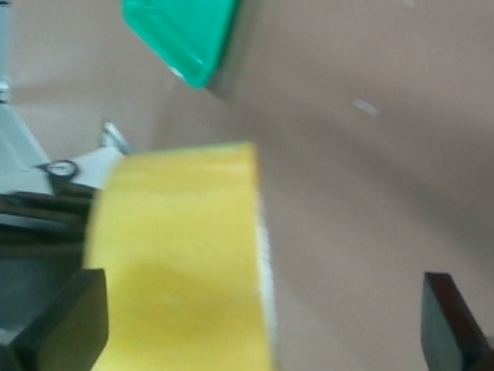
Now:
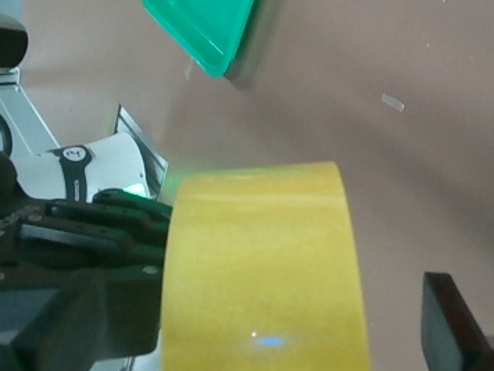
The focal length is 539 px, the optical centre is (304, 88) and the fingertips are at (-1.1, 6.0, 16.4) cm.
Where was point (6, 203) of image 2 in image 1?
out of view
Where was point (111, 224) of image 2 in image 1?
[64, 209]
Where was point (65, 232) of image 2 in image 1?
[20, 217]
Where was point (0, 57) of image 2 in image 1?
out of view
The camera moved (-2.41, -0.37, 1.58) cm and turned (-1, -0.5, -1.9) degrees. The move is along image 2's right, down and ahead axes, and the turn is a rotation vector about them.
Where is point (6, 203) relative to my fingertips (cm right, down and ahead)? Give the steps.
In image 1: out of view, so can't triangulate
Depth by eye ≈ 21.6 cm
Right of the camera ≈ -12.1 cm
Down from the camera ≈ 4.7 cm
Offset = (right, down, depth) - fingertips = (-12.1, 4.7, 21.6) - (-1.1, 6.0, 16.4) = (-11.0, -1.3, 5.2) cm
Between the fingers? no
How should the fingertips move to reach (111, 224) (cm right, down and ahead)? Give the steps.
In image 1: (64, 209)
Lens distortion: small
With the camera's turn undone = (64, 209) rotated by (1, 0.5, 1.9) degrees = (67, 191)
Disparity in x = 67 - 111 = -44 px
Pixels from centre = 67 - 304 = -237 px
Depth = (focal length * move right - pixels from centre * move ahead) / disparity = (539 * (-2.41) - (-237) * 1.58) / (-44) = (-1298.99 - (-374.46)) / (-44) = -924.53 / (-44) = 21.0 cm
Right of the camera = (x - centre x) * depth / focal length = (111 - 304) * 21.0 / 539 = -7.5 cm
Down from the camera = (y - centre y) * depth / focal length = (224 - 88) * 21.0 / 539 = 5.3 cm
Offset = (right, down, depth) - fingertips = (-7.5, 5.3, 21.0) - (-1.1, 6.0, 16.4) = (-6.4, -0.7, 4.6) cm
Between the fingers? no
